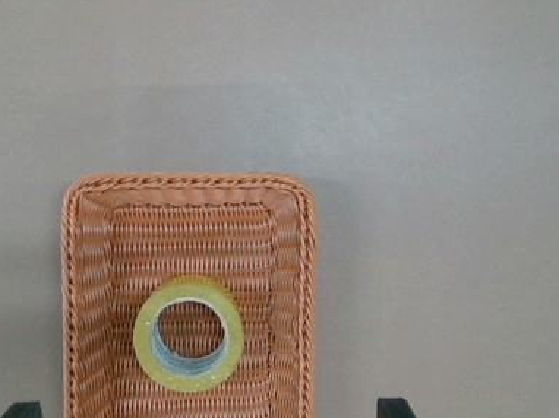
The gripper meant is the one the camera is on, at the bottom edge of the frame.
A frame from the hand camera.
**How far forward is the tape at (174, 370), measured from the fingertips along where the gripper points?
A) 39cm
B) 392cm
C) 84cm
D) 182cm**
A

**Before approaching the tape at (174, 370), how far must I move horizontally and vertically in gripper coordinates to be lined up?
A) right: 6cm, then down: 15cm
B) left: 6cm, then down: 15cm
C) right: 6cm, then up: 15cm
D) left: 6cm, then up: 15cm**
B

